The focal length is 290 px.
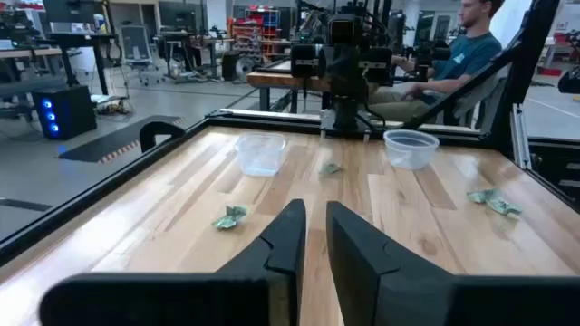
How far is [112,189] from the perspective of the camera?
0.475m

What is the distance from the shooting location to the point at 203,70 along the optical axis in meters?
5.408

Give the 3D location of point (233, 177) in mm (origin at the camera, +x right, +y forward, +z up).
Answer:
(-106, 533, -23)

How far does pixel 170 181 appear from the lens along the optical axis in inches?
20.14

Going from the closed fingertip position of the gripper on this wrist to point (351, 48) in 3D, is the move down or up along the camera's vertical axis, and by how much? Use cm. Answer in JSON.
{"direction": "up", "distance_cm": 23.4}

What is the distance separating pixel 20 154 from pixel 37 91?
643mm

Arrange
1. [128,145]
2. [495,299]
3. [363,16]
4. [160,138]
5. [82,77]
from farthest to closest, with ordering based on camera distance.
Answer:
1. [82,77]
2. [128,145]
3. [160,138]
4. [363,16]
5. [495,299]

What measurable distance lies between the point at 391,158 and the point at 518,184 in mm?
231

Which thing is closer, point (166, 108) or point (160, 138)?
point (160, 138)

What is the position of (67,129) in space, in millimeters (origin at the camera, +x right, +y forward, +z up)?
(-2327, 3011, 367)

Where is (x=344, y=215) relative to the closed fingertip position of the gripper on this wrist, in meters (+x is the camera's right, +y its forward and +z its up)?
(0.006, -0.018, 0.004)

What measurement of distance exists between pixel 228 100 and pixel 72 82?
1947 millimetres

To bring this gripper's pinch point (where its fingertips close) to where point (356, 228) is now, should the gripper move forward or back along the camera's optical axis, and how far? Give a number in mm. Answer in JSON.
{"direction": "back", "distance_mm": 29}

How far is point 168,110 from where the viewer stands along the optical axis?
152.70 inches

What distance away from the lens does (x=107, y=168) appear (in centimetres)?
247.9

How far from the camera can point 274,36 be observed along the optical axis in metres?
4.934

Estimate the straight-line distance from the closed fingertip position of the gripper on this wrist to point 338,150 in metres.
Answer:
0.567

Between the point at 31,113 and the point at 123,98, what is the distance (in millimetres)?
1033

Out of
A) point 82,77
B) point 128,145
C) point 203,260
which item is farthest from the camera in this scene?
point 82,77

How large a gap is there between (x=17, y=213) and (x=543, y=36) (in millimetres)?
2667

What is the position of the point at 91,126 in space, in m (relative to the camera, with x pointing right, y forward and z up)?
(-2.244, 3.263, 0.438)

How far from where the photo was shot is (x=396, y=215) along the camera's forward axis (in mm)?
434

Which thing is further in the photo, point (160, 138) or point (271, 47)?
point (271, 47)

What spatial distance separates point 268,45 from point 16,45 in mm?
3236

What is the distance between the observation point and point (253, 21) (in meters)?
4.794

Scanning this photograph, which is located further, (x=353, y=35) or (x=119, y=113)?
(x=119, y=113)

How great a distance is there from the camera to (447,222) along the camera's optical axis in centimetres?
42.3
